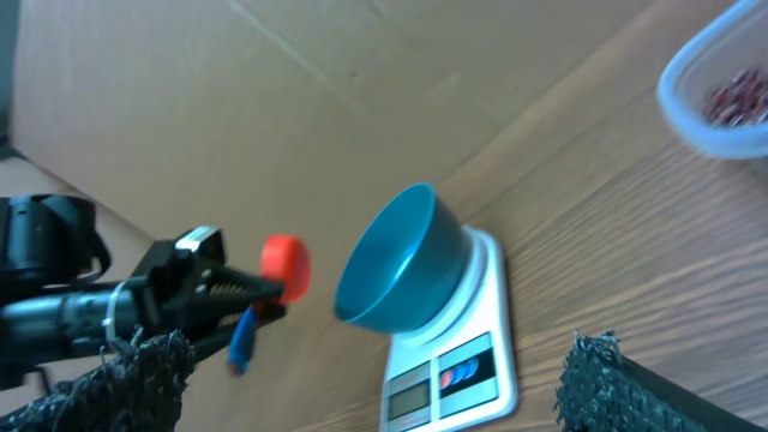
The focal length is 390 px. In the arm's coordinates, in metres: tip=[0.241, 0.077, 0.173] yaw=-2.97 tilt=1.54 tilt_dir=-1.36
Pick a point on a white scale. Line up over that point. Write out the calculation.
White scale: at (449, 390)
Spot straight below the gripper: below the picture
Error right in the picture: about -0.125 m
Error up in the picture: about 0.154 m
Picture right, in the arm's axes = (cos(yaw), sin(yaw)) = (cos(-2.97), sin(-2.97)) = (-0.985, -0.171)
Picture up, in the arm's axes = (-sin(yaw), cos(yaw)) = (0.171, -0.985)
Move = error right * picture right + error up * picture up = -0.125 * (-0.985, -0.171) + 0.154 * (0.171, -0.985) = (0.149, -0.130) m
New position = tip + move = (0.241, 0.077) + (0.149, -0.130) = (0.390, -0.053) m
Distance to move = sqrt(0.149^2 + (-0.130)^2) = 0.198 m
Lined up before the move (within 0.02 m)? 0.198 >= 0.02, so no
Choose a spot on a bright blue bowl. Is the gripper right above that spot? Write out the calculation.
Bright blue bowl: at (412, 298)
Spot straight below the gripper: below the picture
Error right in the picture: about -0.096 m
Error up in the picture: about 0.197 m
Picture right, in the arm's axes = (cos(yaw), sin(yaw)) = (cos(-2.97), sin(-2.97)) = (-0.985, -0.171)
Picture up, in the arm's axes = (-sin(yaw), cos(yaw)) = (0.171, -0.985)
Move = error right * picture right + error up * picture up = -0.096 * (-0.985, -0.171) + 0.197 * (0.171, -0.985) = (0.128, -0.178) m
New position = tip + move = (0.241, 0.077) + (0.128, -0.178) = (0.369, -0.101) m
Distance to move = sqrt(0.128^2 + (-0.178)^2) = 0.219 m
Lined up (within 0.02 m)? 0.219 >= 0.02, so no
